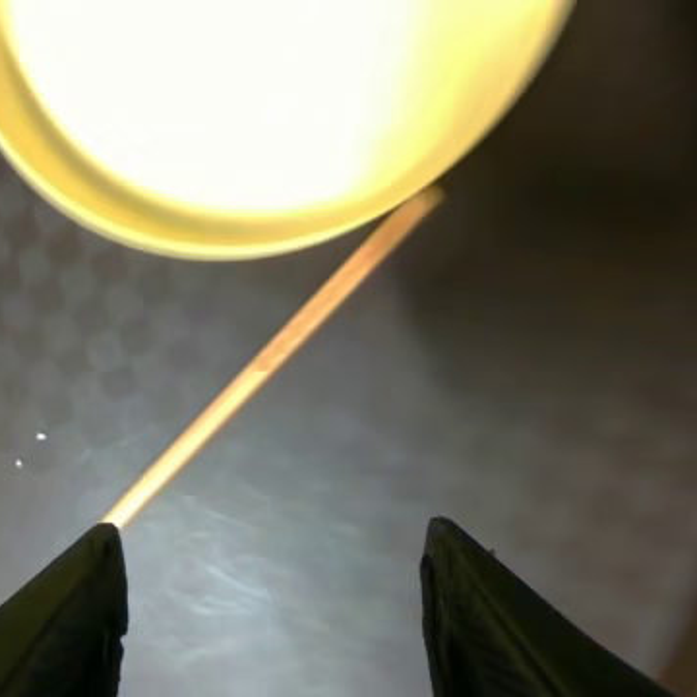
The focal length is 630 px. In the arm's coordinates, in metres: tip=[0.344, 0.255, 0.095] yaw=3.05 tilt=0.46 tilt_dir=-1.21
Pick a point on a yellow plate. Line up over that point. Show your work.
Yellow plate: at (225, 126)
Spot straight below the gripper: (333, 449)
Gap right in the picture ≈ -0.035 m
Gap up in the picture ≈ 0.102 m
Picture right, in the arm's axes = (cos(yaw), sin(yaw)) = (cos(3.05), sin(3.05)) = (-0.996, 0.091)
Picture up, in the arm's axes = (-sin(yaw), cos(yaw)) = (-0.091, -0.996)
Move = gap right × picture right + gap up × picture up = -0.035 × (-0.996, 0.091) + 0.102 × (-0.091, -0.996) = (0.026, -0.105) m
Goal = tip + move = (0.344, 0.255) + (0.026, -0.105) = (0.370, 0.150) m
Length of the move = √(0.026² + (-0.105)²) = 0.108 m
Lined up already (within 0.02 m)? 0.108 ≥ 0.02, so no
